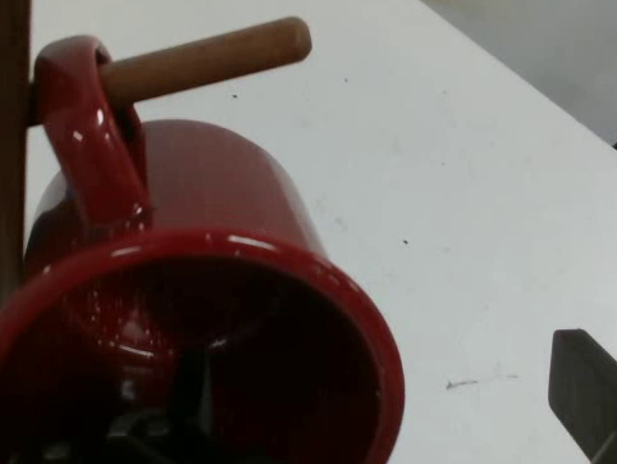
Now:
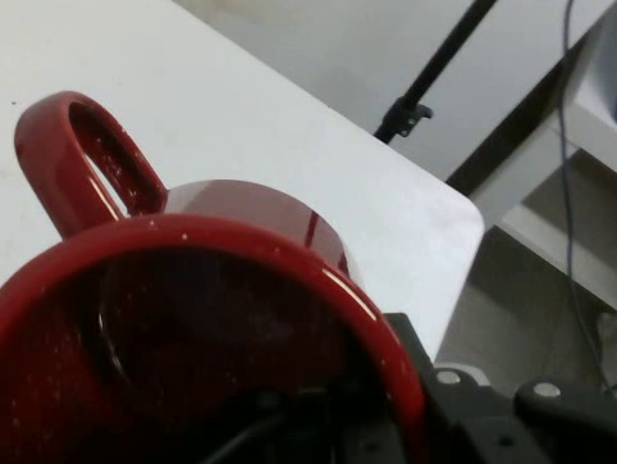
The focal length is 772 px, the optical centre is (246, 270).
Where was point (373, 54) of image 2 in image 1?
[610, 53]
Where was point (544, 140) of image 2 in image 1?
out of view
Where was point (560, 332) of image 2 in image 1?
out of view
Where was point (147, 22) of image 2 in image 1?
[381, 7]
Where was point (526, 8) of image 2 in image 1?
out of view
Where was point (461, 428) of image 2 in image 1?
on the gripper
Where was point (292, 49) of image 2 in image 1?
[512, 42]
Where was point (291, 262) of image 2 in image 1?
moved
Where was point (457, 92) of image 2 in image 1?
out of view
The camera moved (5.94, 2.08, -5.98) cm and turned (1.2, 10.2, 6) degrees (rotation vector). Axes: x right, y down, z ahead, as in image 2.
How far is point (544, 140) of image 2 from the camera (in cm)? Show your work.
Same point in image 1: out of view, so can't triangulate
Depth: about 98.2 cm
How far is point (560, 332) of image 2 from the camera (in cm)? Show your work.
Same point in image 1: out of view, so can't triangulate
Depth: about 174.3 cm
